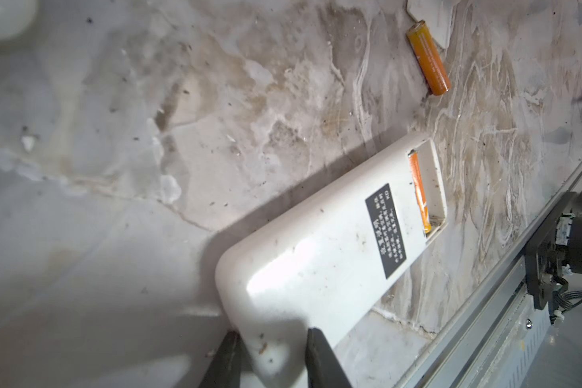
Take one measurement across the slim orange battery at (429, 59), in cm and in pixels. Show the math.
Real span ≈ 4.4 cm
Opposite edges: (414, 25), (444, 93)
Apparent span = √((444 − 414)² + (93 − 25)²) = 74 px
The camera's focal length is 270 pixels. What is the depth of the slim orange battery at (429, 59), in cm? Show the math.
Depth = focal length × real span ÷ apparent span = 270 × 4.4 ÷ 74 = 16.1 cm
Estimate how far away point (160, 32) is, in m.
0.09
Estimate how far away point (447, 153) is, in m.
0.19
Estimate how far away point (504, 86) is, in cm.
24.7
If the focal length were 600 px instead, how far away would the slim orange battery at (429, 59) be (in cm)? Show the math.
Depth = focal length × real span ÷ apparent span = 600 × 4.4 ÷ 74 = 35.7 cm
